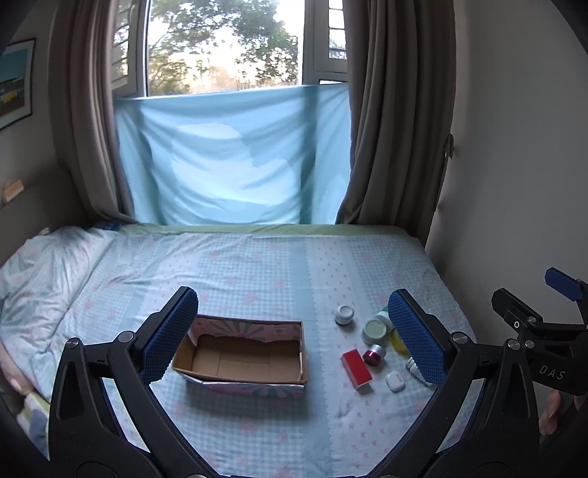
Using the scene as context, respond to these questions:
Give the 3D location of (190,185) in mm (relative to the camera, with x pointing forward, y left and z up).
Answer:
(1170, 586, 220)

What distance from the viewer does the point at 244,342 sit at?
22.26 inches

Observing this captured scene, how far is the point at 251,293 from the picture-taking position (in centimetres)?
72.1

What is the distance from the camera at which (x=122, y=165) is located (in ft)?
3.198

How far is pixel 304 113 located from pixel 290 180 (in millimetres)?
360

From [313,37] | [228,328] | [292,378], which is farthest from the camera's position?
[313,37]

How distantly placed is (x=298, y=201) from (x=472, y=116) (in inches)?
39.29

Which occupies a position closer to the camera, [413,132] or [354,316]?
[354,316]

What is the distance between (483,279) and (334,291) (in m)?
0.615

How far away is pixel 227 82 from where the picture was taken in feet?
3.003

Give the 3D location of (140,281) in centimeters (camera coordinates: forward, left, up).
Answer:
(71.8, 60.0, -22.1)

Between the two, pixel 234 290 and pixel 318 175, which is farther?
pixel 318 175

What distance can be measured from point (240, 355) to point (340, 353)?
275 millimetres

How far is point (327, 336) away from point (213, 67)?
1233 mm

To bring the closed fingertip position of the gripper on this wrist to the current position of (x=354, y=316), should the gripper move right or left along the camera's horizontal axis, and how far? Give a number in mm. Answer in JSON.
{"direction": "right", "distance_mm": 189}

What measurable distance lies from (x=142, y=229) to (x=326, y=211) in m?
1.016

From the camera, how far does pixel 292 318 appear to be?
642 mm

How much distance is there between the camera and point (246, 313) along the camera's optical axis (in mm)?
655

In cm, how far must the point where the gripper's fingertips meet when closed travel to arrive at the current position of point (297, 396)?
49.7

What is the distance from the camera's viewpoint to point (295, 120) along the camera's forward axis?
100.0 centimetres

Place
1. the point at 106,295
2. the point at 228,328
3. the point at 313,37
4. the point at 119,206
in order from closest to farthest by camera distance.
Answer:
the point at 228,328, the point at 106,295, the point at 313,37, the point at 119,206

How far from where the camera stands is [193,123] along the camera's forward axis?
97.5cm

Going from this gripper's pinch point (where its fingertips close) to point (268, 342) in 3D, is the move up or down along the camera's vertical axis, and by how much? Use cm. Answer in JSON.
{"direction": "down", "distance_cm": 29.5}

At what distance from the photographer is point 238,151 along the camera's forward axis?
1.072m

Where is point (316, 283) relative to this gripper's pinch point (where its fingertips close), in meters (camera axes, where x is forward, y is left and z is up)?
(0.632, -0.077, -0.168)

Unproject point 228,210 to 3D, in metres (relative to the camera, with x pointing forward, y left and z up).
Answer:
(1.281, 0.386, 0.080)
